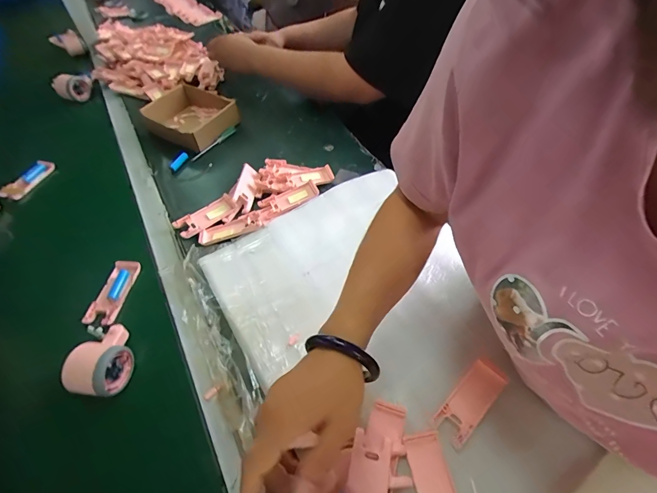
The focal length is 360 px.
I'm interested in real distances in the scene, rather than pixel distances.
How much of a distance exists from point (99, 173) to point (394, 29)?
729 mm

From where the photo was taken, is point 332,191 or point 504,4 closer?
point 504,4

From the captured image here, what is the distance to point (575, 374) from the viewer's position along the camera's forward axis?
0.251 metres

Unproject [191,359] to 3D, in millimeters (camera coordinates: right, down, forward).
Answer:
(-178, 146, 463)

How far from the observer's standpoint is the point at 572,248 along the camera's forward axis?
0.218 m

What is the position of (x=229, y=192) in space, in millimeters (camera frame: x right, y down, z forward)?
(-177, -96, 640)

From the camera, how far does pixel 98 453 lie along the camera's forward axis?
0.470m

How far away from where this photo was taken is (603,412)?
244mm

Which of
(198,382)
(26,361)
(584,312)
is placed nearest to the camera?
(584,312)

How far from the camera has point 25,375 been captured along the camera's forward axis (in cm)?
76.0

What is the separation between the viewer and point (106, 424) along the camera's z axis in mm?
479

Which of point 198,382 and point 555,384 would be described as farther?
point 198,382

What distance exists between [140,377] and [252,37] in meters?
0.826

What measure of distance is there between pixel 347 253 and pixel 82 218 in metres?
0.642

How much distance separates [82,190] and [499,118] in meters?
0.871

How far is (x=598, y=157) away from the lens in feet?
0.627

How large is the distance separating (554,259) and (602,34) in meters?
0.125

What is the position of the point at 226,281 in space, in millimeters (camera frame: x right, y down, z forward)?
(-149, 52, 520)

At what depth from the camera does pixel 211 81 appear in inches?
35.52

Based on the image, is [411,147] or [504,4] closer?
[504,4]

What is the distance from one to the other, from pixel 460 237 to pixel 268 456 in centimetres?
22.5

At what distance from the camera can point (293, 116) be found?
80.8cm

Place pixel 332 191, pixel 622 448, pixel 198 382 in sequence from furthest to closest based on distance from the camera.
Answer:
pixel 332 191 → pixel 198 382 → pixel 622 448
